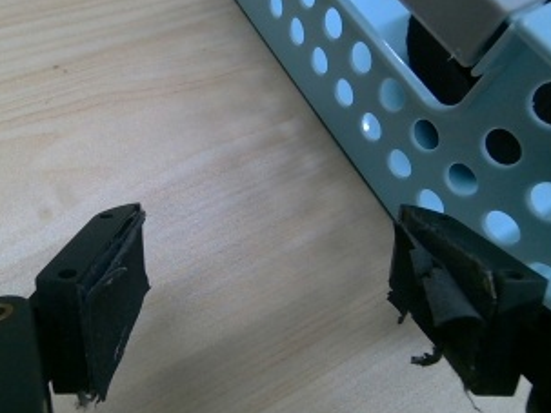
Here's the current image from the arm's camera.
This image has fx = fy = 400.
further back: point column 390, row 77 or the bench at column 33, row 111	the bench at column 33, row 111
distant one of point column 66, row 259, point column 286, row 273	point column 286, row 273
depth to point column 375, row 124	13.2 cm
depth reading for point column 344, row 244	14.0 cm
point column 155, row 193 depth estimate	13.5 cm
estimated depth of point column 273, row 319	12.5 cm
